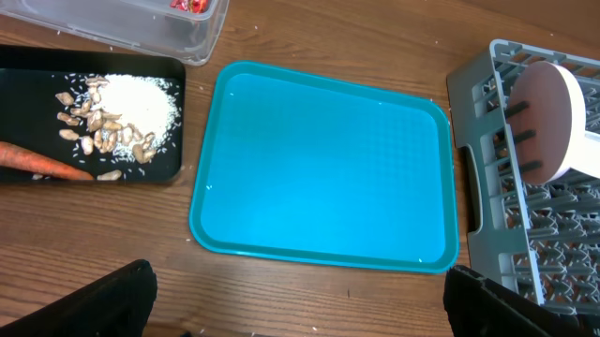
Getting the carrot near (17,158) to the tray near (323,191) means moving it which way on screen, right or left?
a. right
b. left
a
Is the width of the tray near (323,191) under 700 mm?
a. No
b. Yes
b
